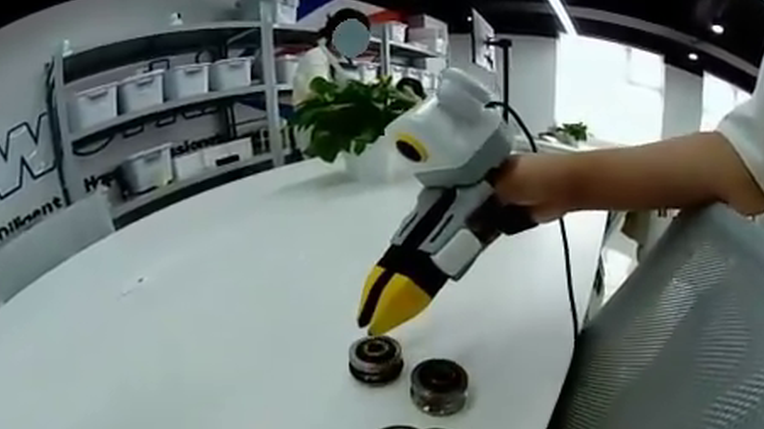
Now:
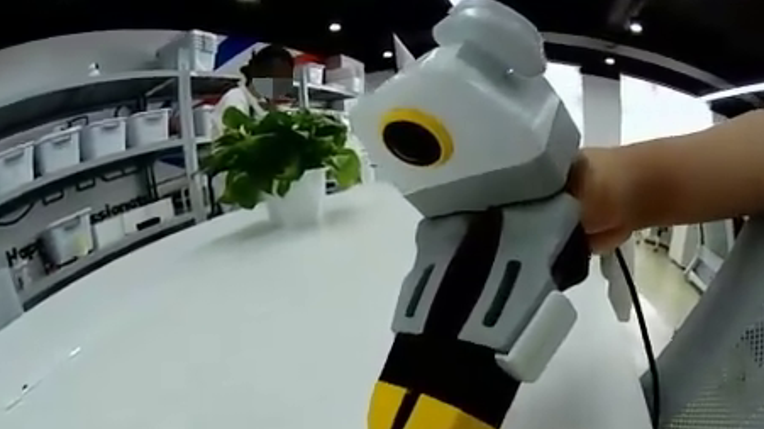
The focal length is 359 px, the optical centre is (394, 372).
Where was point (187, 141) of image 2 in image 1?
[268, 87]
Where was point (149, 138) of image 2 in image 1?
[232, 83]
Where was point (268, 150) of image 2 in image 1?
[348, 116]
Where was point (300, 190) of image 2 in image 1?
[374, 152]
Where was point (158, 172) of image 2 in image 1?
[238, 113]
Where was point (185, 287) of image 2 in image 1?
[274, 220]
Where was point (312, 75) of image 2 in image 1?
[394, 33]
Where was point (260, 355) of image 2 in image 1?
[331, 268]
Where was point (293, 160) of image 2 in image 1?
[370, 126]
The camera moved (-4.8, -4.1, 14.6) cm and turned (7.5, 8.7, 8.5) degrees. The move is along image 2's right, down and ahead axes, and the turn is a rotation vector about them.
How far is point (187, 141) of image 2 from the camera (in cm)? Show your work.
Same point in image 1: (268, 87)
Lens distortion: too large to triangulate
Depth: about 169.2 cm
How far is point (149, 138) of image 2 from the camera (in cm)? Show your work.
Same point in image 1: (232, 83)
Lens distortion: too large to triangulate
Depth: about 145.2 cm
